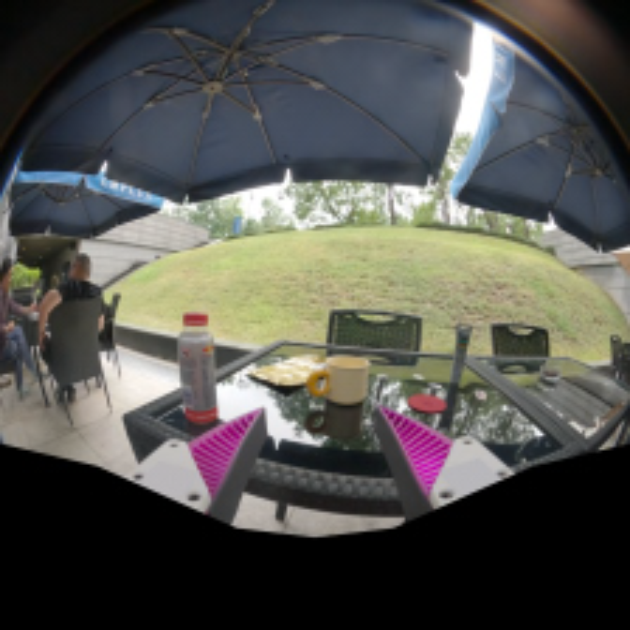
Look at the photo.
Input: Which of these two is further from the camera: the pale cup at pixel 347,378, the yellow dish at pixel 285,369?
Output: yellow dish
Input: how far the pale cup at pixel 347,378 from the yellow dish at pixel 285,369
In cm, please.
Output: 23.9
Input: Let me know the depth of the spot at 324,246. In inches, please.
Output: 198.7
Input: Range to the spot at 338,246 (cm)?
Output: 500.5
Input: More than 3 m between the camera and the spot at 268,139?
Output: no
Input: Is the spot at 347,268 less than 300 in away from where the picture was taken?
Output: yes
